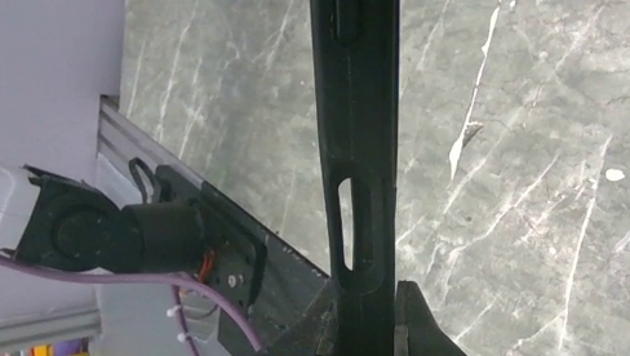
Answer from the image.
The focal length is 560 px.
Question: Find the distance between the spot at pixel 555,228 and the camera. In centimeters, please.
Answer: It's roughly 24.6 cm from the lens.

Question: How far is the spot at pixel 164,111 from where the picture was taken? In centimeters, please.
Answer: 59.9 cm from the camera.

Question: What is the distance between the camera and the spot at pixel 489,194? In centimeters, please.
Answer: Around 27.6 cm.

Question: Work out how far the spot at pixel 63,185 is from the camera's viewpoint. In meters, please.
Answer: The spot at pixel 63,185 sits about 0.437 m away.

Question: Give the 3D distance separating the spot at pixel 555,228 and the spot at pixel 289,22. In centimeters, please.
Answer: Approximately 24.9 cm.

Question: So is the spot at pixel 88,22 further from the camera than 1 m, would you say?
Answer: Nope.

